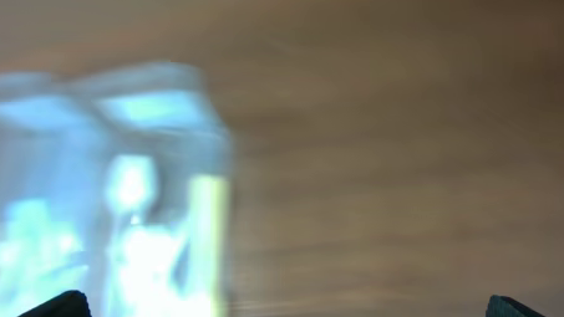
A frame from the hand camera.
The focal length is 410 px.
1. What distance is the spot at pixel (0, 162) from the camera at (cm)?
About 50.4 centimetres.
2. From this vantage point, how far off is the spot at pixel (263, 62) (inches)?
About 18.1 inches.
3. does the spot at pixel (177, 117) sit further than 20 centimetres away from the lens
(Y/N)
Y.
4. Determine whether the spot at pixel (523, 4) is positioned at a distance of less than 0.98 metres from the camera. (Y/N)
Y.
